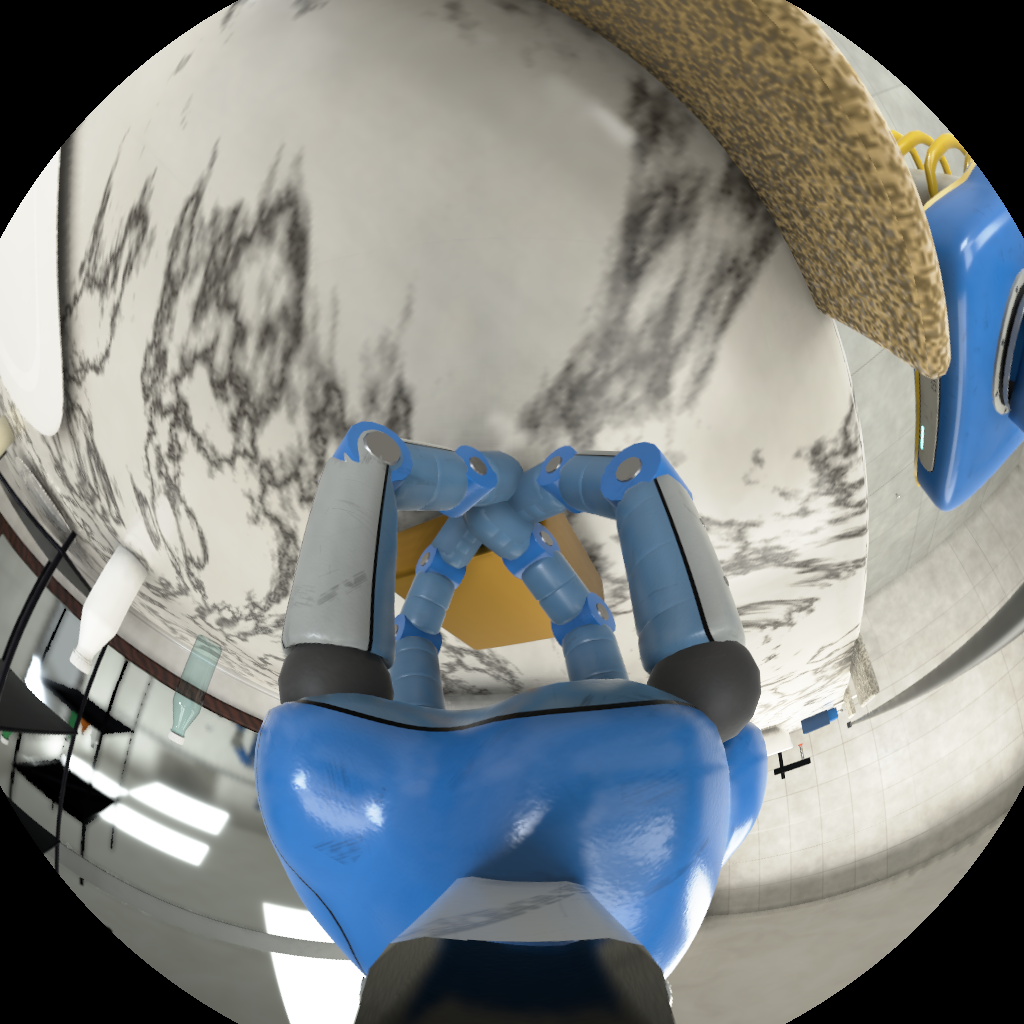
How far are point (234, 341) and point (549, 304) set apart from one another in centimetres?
15.0

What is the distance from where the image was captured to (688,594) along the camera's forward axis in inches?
1.94

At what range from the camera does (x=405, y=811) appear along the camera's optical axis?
26 mm

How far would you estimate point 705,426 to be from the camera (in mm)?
144

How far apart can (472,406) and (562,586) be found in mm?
84

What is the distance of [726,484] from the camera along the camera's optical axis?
0.548ft

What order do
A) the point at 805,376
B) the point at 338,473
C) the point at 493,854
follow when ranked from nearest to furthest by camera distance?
the point at 493,854, the point at 338,473, the point at 805,376

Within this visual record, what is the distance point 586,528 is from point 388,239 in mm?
173

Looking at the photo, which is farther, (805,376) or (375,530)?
(805,376)

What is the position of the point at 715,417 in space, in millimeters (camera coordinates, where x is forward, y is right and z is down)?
(140, 95, -44)

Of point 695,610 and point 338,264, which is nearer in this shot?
point 695,610

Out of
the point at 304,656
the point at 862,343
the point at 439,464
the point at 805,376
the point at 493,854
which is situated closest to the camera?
the point at 493,854

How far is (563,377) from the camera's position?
0.135m

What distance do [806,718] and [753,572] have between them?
1.955 m

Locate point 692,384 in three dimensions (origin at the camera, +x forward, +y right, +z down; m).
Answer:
(0.131, 0.078, -0.055)

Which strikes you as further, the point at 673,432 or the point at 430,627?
the point at 673,432

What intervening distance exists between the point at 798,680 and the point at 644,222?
0.807 m

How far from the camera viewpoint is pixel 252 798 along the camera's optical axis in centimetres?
63.5

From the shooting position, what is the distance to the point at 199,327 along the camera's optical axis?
11.0 centimetres

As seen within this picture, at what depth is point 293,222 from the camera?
8.5 centimetres

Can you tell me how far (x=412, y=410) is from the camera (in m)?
0.149

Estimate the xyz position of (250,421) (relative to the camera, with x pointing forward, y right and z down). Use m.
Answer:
(0.152, -0.145, -0.050)

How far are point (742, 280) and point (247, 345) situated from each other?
0.220 m
